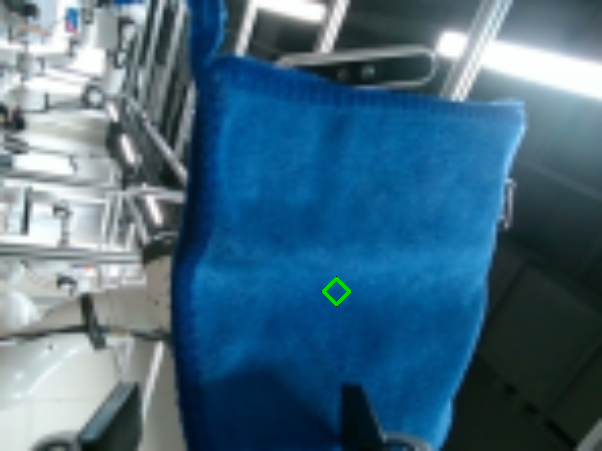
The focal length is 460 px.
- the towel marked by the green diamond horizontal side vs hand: right
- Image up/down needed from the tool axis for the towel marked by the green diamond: up
